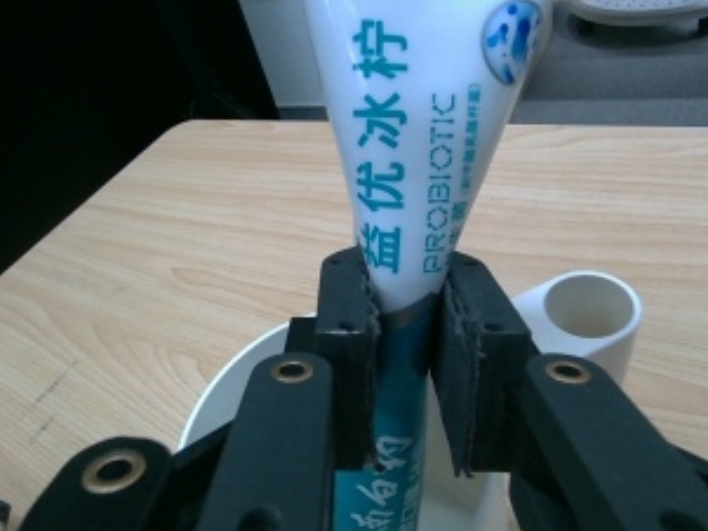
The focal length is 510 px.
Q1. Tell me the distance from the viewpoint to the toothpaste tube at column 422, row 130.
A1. Approx. 3in.

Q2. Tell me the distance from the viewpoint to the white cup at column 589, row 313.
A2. Approx. 5in.

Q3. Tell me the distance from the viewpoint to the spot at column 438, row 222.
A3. Approx. 3in.

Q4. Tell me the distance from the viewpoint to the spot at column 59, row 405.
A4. Approx. 11in.

